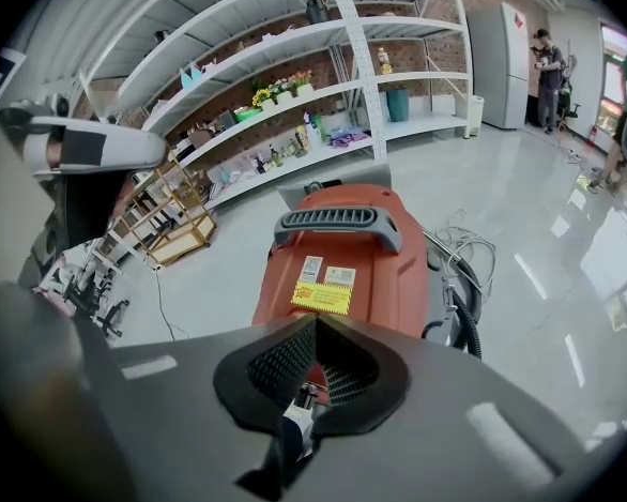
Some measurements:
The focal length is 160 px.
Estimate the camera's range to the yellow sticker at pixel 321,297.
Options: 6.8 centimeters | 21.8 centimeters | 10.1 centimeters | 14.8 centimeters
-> 14.8 centimeters
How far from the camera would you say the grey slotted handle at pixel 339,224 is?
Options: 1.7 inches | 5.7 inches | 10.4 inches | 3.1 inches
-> 5.7 inches
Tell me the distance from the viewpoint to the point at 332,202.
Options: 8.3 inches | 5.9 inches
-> 8.3 inches
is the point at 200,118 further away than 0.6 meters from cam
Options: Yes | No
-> Yes
